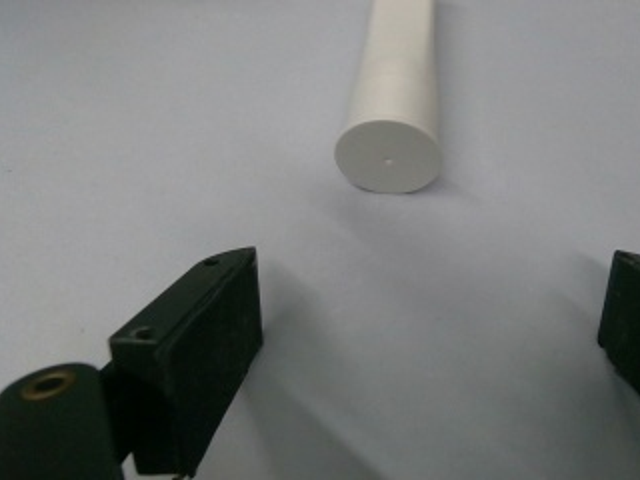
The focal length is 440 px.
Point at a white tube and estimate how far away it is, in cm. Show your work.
Location: (387, 149)
Edge pixels: (353, 97), (435, 97)
Span in pixels = 435 − 353 = 82 px
True span ≈ 2.0 cm
Distance from the camera = focal length × true span ÷ span in pixels = 440 × 2.0 ÷ 82 = 10.7 cm
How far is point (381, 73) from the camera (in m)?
0.11
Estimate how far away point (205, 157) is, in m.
0.13
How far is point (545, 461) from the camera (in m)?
0.09
